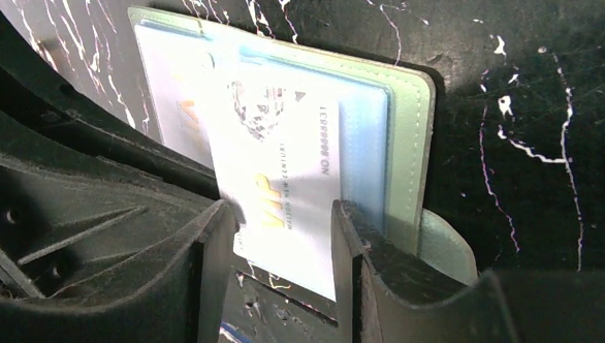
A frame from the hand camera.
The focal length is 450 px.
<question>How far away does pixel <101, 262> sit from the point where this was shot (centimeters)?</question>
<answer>Close to 18.1 cm.</answer>
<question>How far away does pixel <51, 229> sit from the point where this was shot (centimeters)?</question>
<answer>17.0 cm, roughly.</answer>
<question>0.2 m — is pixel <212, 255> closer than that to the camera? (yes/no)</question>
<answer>yes</answer>
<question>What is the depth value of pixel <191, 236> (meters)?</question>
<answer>The depth is 0.108 m.</answer>
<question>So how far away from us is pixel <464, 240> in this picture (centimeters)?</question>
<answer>It's about 12.7 cm away.</answer>
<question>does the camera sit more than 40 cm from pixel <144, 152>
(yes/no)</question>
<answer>no</answer>
